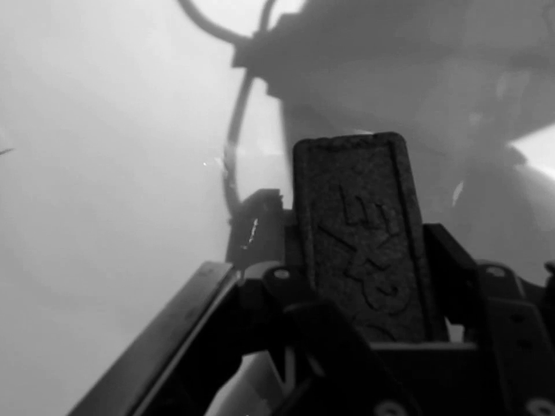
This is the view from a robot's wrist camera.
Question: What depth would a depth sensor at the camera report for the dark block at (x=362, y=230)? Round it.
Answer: around 0.16 m

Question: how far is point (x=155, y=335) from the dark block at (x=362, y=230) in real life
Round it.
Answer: around 0.09 m

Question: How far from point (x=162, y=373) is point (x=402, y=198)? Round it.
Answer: around 0.11 m

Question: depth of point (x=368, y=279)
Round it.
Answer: around 0.15 m

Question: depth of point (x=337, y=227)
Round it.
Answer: around 0.16 m

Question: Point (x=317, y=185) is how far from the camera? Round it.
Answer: around 0.17 m

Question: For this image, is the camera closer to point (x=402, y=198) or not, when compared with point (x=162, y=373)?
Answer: nope

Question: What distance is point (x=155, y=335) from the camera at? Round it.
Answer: around 0.10 m

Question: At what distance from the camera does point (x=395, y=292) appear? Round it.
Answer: around 0.15 m

